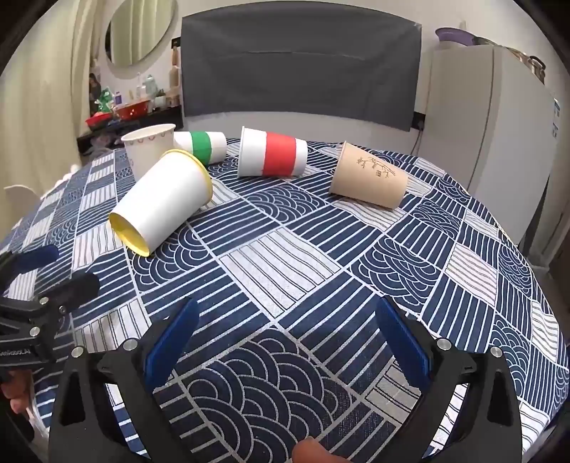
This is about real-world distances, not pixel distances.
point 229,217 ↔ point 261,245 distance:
56mm
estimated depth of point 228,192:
265mm
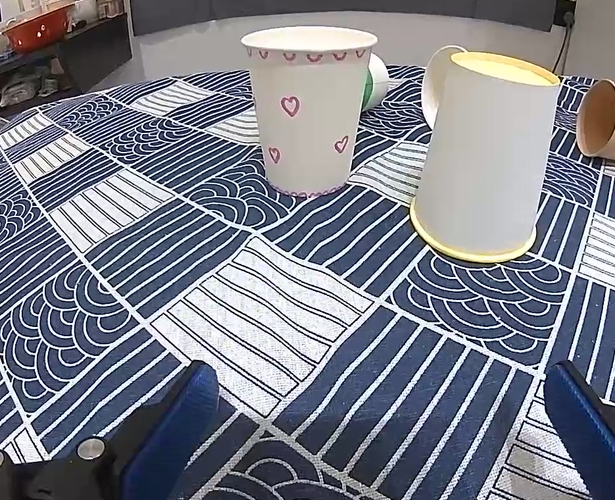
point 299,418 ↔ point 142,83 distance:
456mm
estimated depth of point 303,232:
211mm
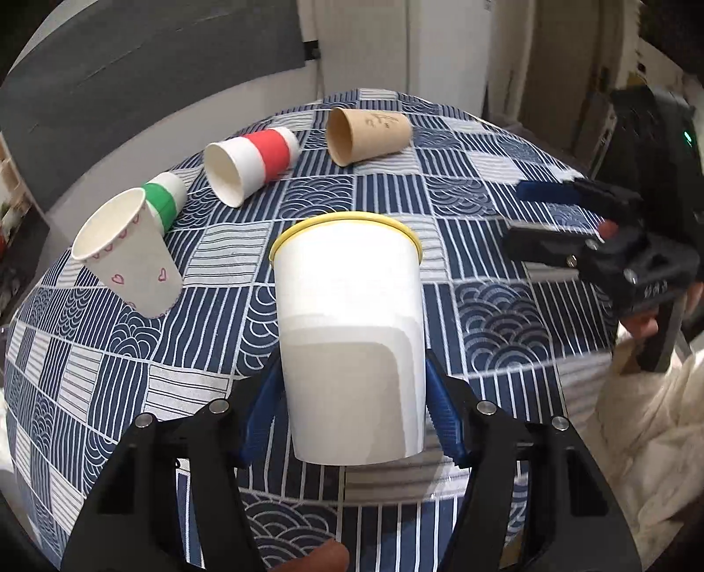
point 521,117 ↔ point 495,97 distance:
459mm
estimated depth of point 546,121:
1675mm
